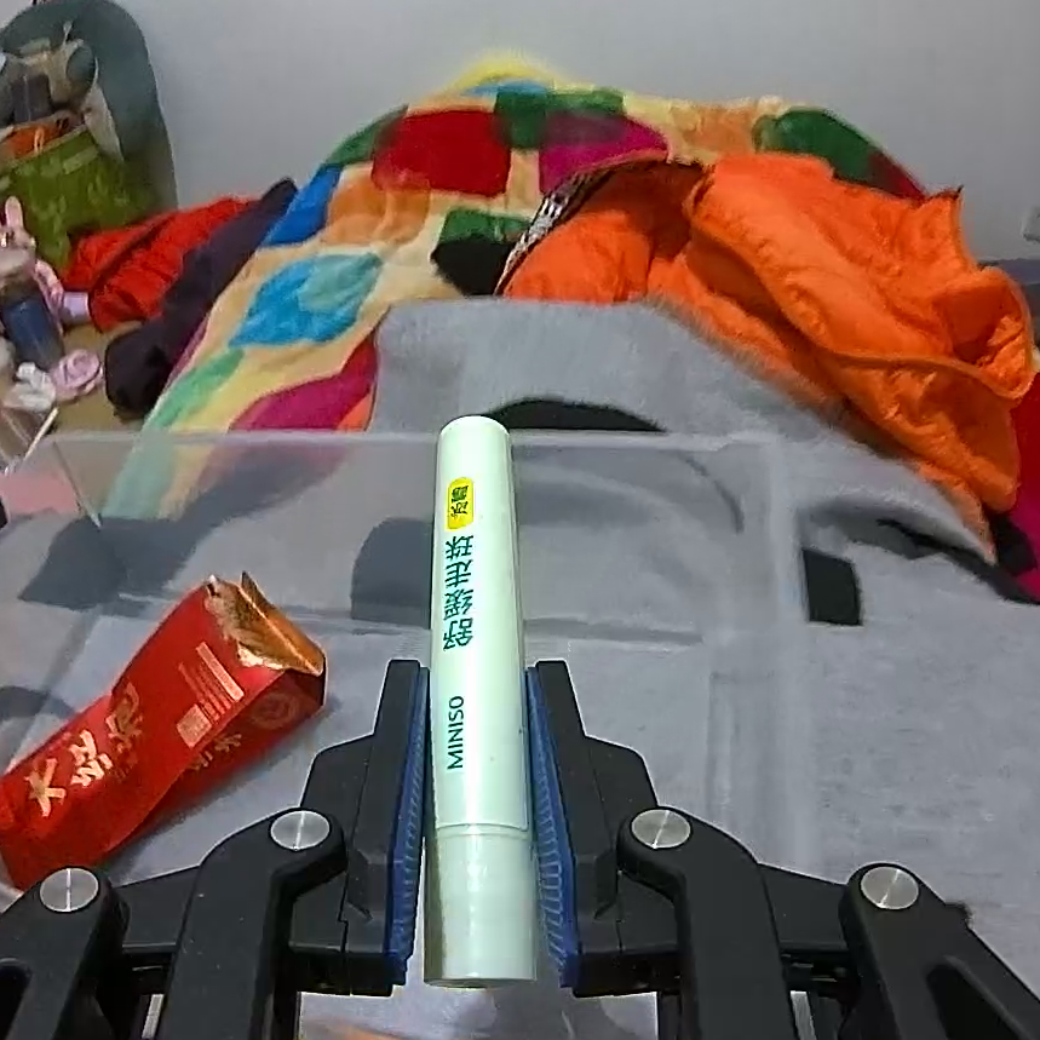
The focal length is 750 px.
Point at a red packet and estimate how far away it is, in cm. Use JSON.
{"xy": [155, 728], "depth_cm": 21.5}
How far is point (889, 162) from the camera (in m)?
0.670
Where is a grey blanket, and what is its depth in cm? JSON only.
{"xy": [905, 728], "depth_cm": 19.0}
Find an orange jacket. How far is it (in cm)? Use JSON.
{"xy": [855, 279], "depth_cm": 39.3}
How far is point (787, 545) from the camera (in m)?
0.161
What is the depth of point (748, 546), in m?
0.196
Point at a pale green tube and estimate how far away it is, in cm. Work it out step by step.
Location: (475, 667)
Endpoints: (430, 701), (524, 701)
Apparent size = 524 − 430 = 94 px
Actual size ≈ 1.4 cm
Distance = focal length × actual size / apparent size = 750 × 1.4 / 94 = 11.2 cm
